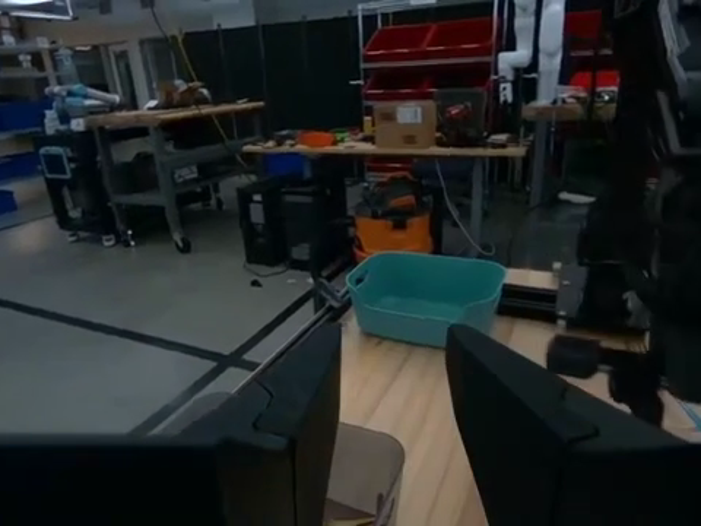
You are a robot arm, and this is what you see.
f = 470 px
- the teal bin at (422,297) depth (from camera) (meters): 0.741
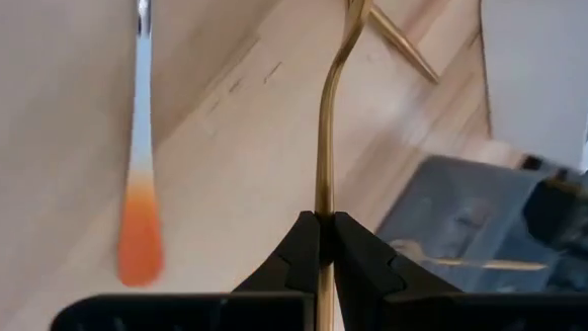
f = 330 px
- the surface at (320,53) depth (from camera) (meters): 0.181
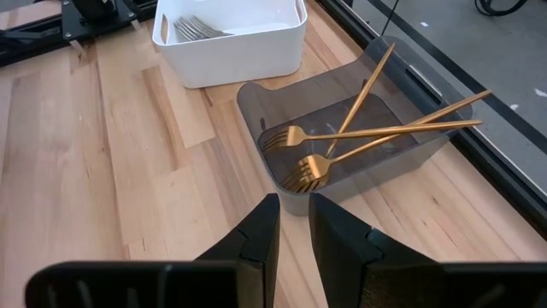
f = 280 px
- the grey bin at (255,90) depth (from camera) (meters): 0.297
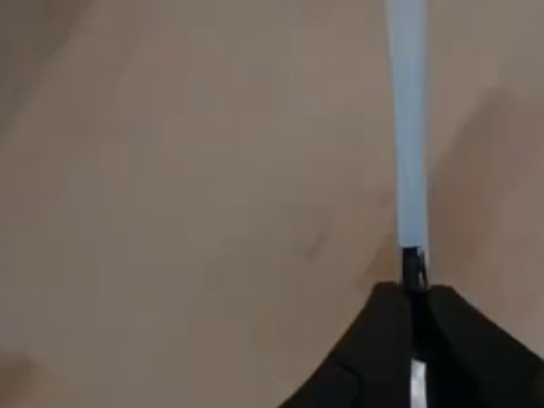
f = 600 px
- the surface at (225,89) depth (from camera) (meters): 0.174
